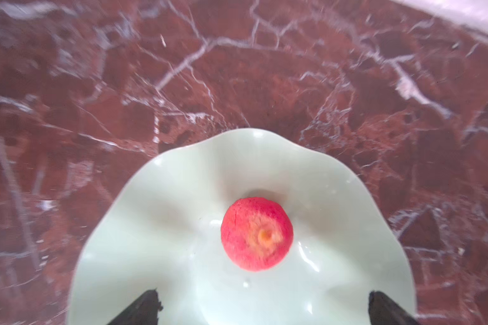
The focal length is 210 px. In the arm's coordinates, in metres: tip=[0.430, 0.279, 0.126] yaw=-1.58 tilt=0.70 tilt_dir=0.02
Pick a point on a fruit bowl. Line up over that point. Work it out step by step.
Fruit bowl: pixel (286, 314)
Where the gripper would land: (261, 272)
Offset right in the image ≈ 0.021 m
Offset up in the image ≈ -0.041 m
Image right, in the arm's axes = (cos(yaw), sin(yaw)) = (cos(-1.58), sin(-1.58)) = (-0.009, -1.000)
Image up, in the arm's axes = (-sin(yaw), cos(yaw)) = (1.000, -0.009)
Move = offset right * image right + offset up * image up = 0.021 * (-0.009, -1.000) + (-0.041) * (1.000, -0.009) = (-0.041, -0.021) m
Goal = tip + move = (0.430, 0.279) + (-0.041, -0.021) = (0.389, 0.258) m
Distance to move = sqrt((-0.041)^2 + (-0.021)^2) = 0.046 m
Lined up already (within 0.02 m)? 0.046 >= 0.02, so no
